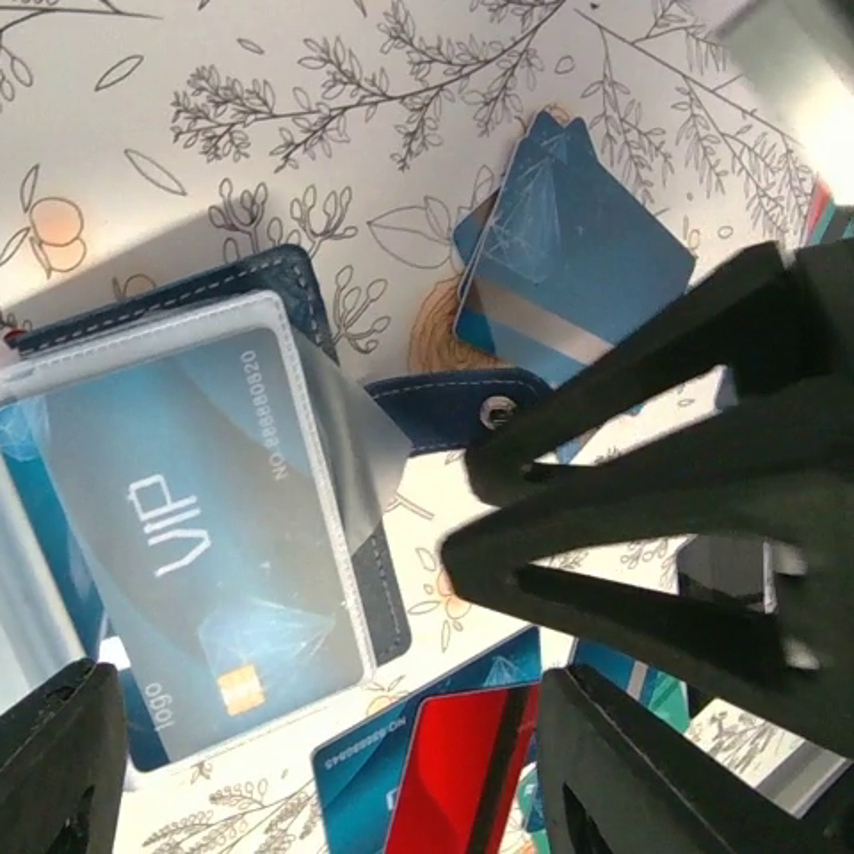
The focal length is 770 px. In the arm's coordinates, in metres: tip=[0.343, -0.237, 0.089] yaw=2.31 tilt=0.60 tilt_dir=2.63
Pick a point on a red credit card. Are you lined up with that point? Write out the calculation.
Red credit card: at (475, 725)
Spot straight below the gripper: (149, 532)
Offset right in the picture: about 0.103 m
Offset up in the picture: about -0.094 m
Picture right, in the arm's axes = (cos(yaw), sin(yaw)) = (cos(2.31), sin(2.31)) = (-0.674, 0.739)
Picture up, in the arm's axes = (-sin(yaw), cos(yaw)) = (-0.739, -0.674)
Move = offset right * picture right + offset up * picture up = 0.103 * (-0.674, 0.739) + (-0.094) * (-0.739, -0.674) = (0.000, 0.139) m
New position = tip + move = (0.343, -0.237) + (0.000, 0.139) = (0.343, -0.098) m
Length of the move = sqrt(0.000^2 + 0.139^2) = 0.139 m
Lined up (within 0.02 m)? 0.139 >= 0.02, so no
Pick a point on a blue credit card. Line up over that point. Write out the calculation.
Blue credit card: at (157, 458)
Spot straight below the gripper: (149, 532)
Offset right in the picture: about 0.003 m
Offset up in the picture: about 0.015 m
Picture right, in the arm's axes = (cos(yaw), sin(yaw)) = (cos(2.31), sin(2.31)) = (-0.674, 0.739)
Picture up, in the arm's axes = (-sin(yaw), cos(yaw)) = (-0.739, -0.674)
Move = offset right * picture right + offset up * picture up = 0.003 * (-0.674, 0.739) + 0.015 * (-0.739, -0.674) = (-0.013, -0.008) m
New position = tip + move = (0.343, -0.237) + (-0.013, -0.008) = (0.330, -0.245) m
Length of the move = sqrt((-0.013)^2 + (-0.008)^2) = 0.015 m
Lined up to begin with (within 0.02 m)? 0.015 < 0.02, so yes
